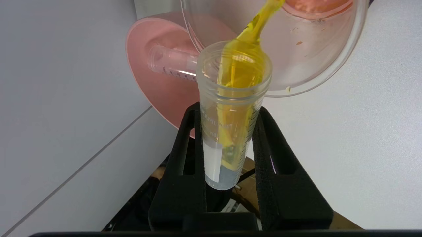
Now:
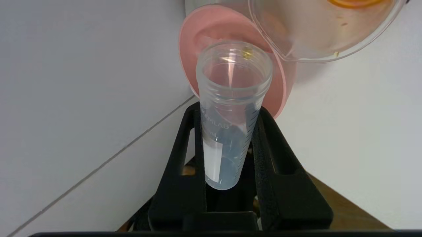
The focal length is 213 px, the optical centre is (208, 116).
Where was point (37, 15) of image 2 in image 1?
out of view
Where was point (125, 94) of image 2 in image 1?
[73, 110]
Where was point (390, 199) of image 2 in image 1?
[351, 199]
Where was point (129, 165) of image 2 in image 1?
[90, 182]
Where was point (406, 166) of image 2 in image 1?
[365, 171]
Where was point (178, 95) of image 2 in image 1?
[139, 103]
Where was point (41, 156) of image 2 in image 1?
out of view
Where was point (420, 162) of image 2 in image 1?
[376, 168]
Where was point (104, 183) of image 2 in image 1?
[61, 205]
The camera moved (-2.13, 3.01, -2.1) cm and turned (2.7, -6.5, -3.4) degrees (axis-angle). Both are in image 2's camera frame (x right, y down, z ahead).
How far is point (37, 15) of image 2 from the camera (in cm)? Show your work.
In image 1: out of view, so can't triangulate
Estimated depth ≈ 19.3 cm
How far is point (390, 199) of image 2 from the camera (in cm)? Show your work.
In image 1: (351, 199)
Lens distortion: small
With the camera's turn undone = (351, 199) rotated by (-2.7, 6.5, 3.4) degrees = (387, 229)
Disparity in y = 229 − 199 = 30 px
Pixels from centre = 229 − 116 = 113 px
Depth = (focal length × move down − pixels from centre × move ahead) / disparity = (213 × 3.01 − 113 × (-2.1)) / 30 = (641.13 − (-237.3)) / 30 = 878.43 / 30 = 29.3 cm
